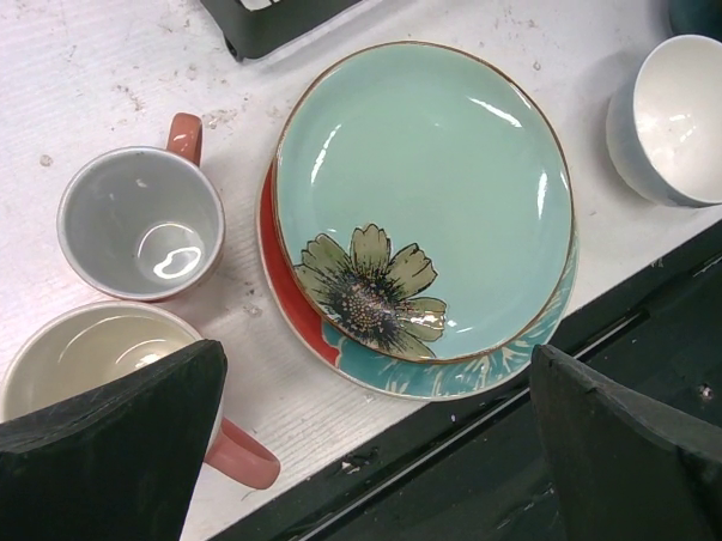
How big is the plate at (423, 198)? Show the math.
True span ≈ 19.7 cm
Edges: (423, 44), (423, 362)
Span in pixels = 362 − 44 = 318 px
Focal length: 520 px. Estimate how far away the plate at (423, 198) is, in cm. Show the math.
Depth = focal length × true span ÷ span in pixels = 520 × 19.7 ÷ 318 = 32.2 cm
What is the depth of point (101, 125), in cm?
30.7
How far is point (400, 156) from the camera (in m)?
0.334
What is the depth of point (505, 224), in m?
0.348
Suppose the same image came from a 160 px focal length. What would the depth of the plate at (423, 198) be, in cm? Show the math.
Depth = focal length × true span ÷ span in pixels = 160 × 19.7 ÷ 318 = 9.9 cm
